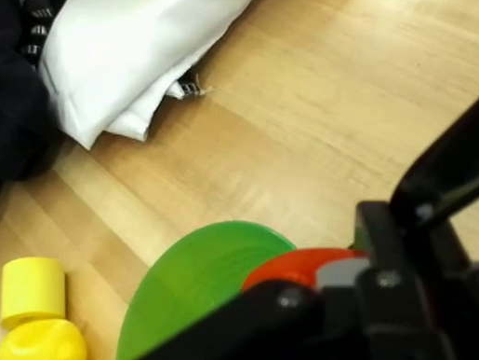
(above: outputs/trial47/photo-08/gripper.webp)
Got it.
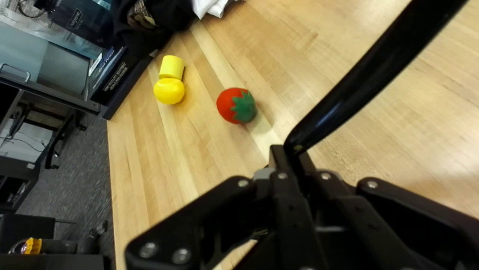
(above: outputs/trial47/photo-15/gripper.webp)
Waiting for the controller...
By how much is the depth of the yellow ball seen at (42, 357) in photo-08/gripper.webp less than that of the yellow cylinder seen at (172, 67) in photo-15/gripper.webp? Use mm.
73 mm
